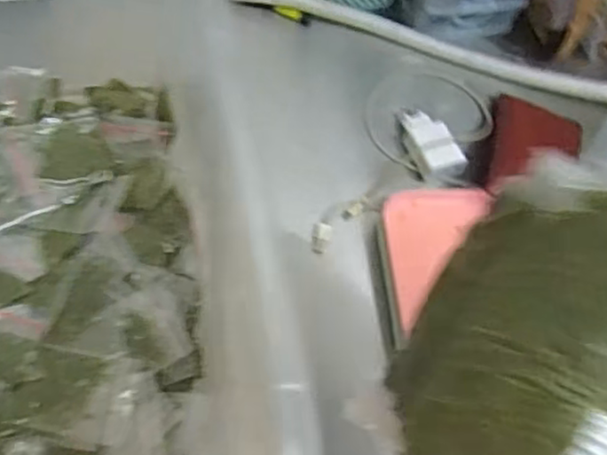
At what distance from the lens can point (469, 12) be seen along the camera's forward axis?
846mm

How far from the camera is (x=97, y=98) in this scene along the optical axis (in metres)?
0.697

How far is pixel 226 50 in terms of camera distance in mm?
945

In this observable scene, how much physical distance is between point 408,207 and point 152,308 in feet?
0.989

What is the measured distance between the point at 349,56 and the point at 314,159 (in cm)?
15.1

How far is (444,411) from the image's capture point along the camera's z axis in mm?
377

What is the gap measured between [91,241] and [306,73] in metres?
0.428

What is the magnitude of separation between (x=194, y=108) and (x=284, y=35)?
16.9cm

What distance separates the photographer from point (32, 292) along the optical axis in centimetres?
58.7

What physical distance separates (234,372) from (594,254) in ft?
2.404

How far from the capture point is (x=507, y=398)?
0.364 m

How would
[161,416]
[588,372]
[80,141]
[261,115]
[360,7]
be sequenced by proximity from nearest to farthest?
[588,372] → [161,416] → [80,141] → [360,7] → [261,115]

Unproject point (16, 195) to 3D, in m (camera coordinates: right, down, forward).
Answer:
(-0.270, -0.030, 0.616)

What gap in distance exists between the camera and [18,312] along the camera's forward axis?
58.5 centimetres

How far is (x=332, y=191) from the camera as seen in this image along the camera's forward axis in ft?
3.127

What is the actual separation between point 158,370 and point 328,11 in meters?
0.494

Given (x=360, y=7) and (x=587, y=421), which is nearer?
(x=587, y=421)

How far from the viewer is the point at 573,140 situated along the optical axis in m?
0.821

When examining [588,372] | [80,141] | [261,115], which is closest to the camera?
[588,372]

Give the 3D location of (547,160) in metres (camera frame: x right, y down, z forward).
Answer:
(0.130, -0.037, 0.386)

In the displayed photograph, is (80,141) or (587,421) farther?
(80,141)

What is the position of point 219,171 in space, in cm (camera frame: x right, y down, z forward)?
(-12.6, -8.4, 101.0)

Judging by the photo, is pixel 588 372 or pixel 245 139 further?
pixel 245 139
